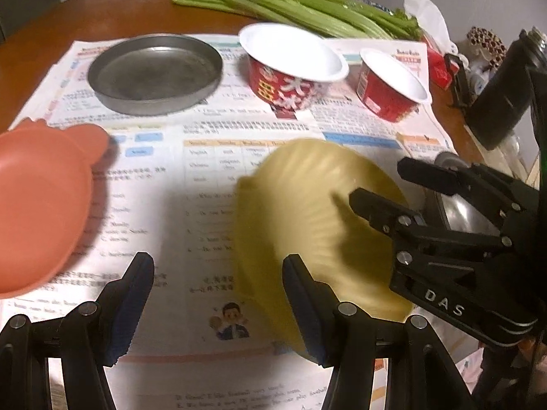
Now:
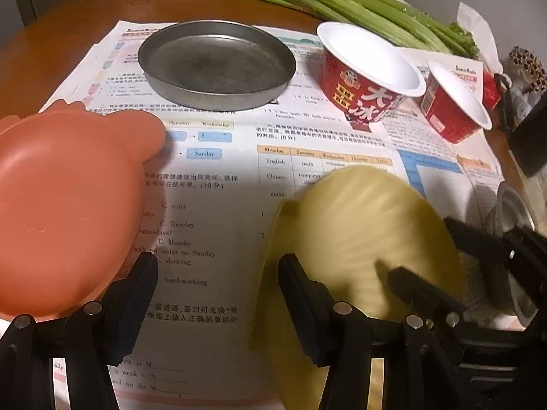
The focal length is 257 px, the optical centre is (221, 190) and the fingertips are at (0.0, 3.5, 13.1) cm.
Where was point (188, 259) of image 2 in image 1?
[126, 236]
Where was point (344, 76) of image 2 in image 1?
[263, 72]
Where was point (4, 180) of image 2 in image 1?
out of view
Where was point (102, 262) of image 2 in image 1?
[68, 248]
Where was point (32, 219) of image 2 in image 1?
[8, 218]
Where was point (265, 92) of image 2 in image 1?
[194, 94]
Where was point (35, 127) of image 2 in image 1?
[7, 142]
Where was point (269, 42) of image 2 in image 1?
[202, 49]
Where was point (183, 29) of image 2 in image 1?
[128, 45]
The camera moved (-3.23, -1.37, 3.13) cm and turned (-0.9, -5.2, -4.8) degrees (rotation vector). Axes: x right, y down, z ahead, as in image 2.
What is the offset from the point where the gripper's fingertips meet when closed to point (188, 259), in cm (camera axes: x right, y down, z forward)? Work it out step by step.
Match in image 1: (126, 236)
Lens distortion: too large to triangulate
Depth ≈ 13.3 cm
Right of the camera = (x - centre x) · depth / focal length = (188 - 221) · 13.3 / 257 = -1.7 cm
Down from the camera = (y - centre y) · depth / focal length = (259 - 190) · 13.3 / 257 = 3.6 cm
Offset = (right, down, depth) - fingertips = (-1.7, 3.6, 13.3) - (0.0, 3.5, 13.1) = (-1.7, 0.1, 0.2) cm
Between the fingers? yes
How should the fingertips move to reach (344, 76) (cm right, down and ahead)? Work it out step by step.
Match in image 1: (263, 72)
Lens distortion: too large to triangulate
Depth ≈ 16.9 cm
Right of the camera ≈ 9.6 cm
Down from the camera ≈ -8.9 cm
Offset = (right, down, depth) - fingertips = (9.6, -8.9, 16.9) - (0.0, 3.5, 13.1) = (9.6, -12.4, 3.8) cm
Between the fingers? no
